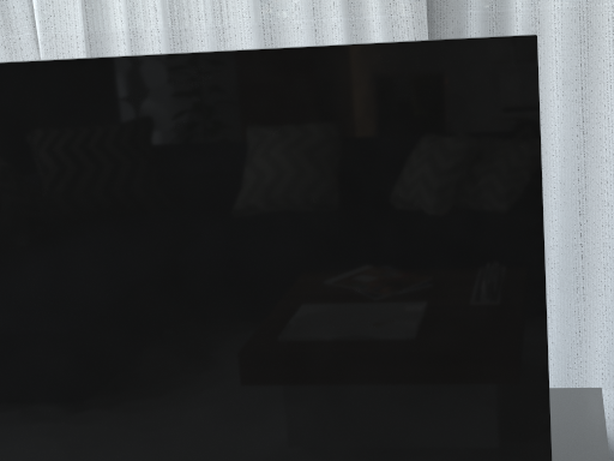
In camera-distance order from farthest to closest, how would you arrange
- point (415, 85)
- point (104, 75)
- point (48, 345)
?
1. point (48, 345)
2. point (104, 75)
3. point (415, 85)

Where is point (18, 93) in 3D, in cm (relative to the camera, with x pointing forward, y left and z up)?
(160, 42, 20)

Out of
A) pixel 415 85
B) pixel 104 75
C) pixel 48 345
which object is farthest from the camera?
pixel 48 345

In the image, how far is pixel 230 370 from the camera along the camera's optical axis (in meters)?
1.63

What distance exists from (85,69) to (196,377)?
0.49m

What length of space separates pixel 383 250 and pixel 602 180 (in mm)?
1405

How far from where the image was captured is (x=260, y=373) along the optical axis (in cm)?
162

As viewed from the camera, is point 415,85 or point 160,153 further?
point 160,153

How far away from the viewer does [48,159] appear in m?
1.61

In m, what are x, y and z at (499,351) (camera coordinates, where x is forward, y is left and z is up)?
(1.53, -0.28, -0.18)

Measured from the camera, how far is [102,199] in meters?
1.61

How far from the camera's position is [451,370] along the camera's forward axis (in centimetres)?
155

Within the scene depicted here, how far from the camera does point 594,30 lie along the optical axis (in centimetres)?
263

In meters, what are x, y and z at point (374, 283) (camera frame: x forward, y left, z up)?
(1.55, -0.10, -0.08)

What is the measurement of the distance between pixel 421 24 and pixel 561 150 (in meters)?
0.50

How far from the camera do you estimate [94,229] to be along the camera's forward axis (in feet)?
5.34

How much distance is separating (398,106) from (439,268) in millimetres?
241

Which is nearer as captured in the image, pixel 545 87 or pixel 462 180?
pixel 462 180

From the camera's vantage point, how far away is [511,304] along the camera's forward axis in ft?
4.95

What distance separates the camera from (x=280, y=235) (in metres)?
1.56

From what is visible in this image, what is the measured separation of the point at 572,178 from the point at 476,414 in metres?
1.33

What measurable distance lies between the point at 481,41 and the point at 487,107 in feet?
0.30

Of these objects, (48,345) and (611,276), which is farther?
(611,276)
